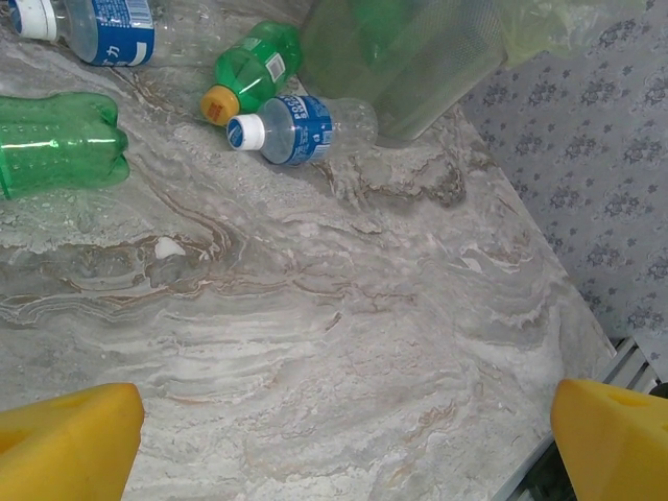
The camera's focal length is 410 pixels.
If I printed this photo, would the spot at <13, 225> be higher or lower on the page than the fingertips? higher
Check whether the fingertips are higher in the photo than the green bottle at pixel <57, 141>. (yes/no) no
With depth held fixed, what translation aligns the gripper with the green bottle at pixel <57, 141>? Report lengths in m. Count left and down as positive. +0.170, -0.027
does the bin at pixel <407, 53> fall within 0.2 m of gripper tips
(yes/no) no
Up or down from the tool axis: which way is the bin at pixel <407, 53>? up
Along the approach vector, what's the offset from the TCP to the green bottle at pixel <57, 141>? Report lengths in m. 0.174
